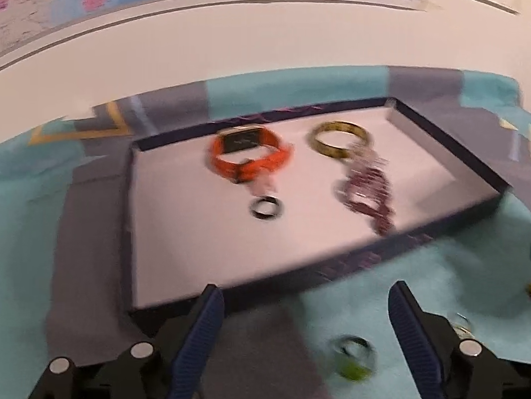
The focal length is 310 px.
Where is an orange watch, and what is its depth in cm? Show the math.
Pixel: (245, 137)
Edge pixels: (211, 160), (290, 144)
Size in the image = sqrt((290 - 211)**2 + (160 - 144)**2) = 81 px
True size ~ 7.3 cm
Depth = focal length * true size / size in the image = 310 * 7.3 / 81 = 27.9 cm
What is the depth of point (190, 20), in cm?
28.6
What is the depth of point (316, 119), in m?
0.32
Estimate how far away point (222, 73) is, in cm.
34.3
